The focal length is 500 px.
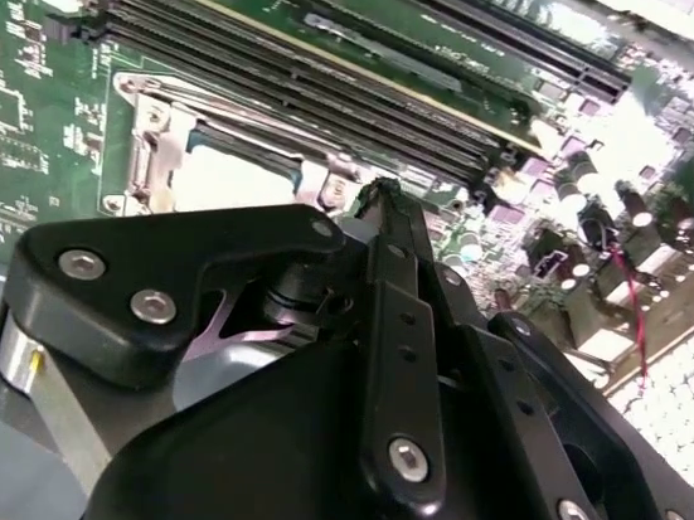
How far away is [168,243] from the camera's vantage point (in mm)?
85

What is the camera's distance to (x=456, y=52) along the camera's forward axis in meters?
0.154

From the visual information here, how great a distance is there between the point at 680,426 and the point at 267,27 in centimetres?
31.4

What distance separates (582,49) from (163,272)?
137 millimetres

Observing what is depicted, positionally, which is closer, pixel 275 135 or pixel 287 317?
pixel 287 317

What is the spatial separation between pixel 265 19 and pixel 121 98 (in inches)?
3.11

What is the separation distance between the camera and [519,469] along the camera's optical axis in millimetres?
70

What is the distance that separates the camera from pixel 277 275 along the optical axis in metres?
0.105

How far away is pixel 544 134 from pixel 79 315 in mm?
132

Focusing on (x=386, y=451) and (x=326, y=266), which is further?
(x=326, y=266)

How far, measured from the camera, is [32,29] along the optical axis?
164mm

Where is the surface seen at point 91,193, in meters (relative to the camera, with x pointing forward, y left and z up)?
(0.208, 0.107, 0.028)

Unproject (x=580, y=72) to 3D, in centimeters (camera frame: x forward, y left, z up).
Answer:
(14.4, -6.9, 5.6)

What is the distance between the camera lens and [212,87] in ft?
0.554

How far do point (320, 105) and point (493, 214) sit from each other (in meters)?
0.070

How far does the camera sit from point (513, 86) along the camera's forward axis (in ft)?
0.522

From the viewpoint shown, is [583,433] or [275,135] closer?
[583,433]

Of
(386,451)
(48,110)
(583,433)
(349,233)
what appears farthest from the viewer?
(48,110)

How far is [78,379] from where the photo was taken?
69mm

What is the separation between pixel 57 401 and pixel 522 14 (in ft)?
0.490

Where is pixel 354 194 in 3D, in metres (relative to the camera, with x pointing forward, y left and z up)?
(0.189, -0.003, 0.025)

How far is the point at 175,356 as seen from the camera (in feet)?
0.235

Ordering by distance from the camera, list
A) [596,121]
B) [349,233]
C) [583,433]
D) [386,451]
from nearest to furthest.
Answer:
[386,451]
[583,433]
[349,233]
[596,121]
